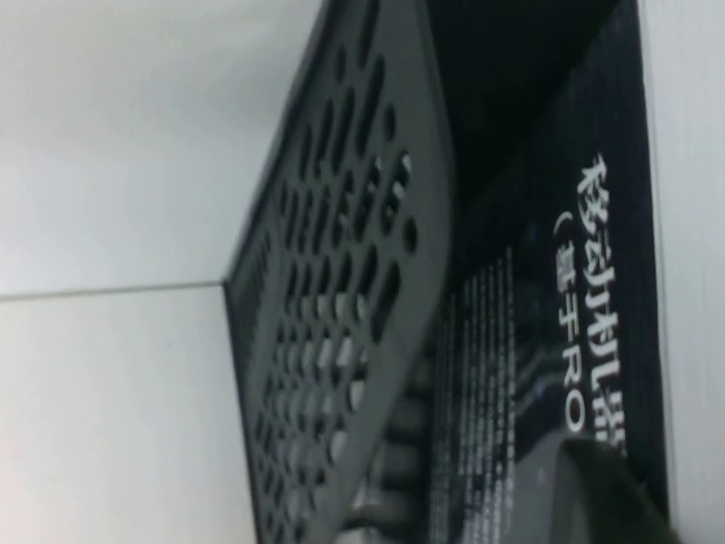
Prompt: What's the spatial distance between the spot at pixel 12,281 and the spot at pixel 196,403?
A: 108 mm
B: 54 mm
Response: A: 108 mm

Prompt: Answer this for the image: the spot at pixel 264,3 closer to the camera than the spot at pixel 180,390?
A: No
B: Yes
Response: B: Yes

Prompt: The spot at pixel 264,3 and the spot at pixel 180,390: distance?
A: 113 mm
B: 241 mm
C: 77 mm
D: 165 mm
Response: B: 241 mm

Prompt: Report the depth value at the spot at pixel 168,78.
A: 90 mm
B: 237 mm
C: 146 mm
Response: B: 237 mm

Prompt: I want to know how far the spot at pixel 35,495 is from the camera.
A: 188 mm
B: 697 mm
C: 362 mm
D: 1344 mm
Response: C: 362 mm

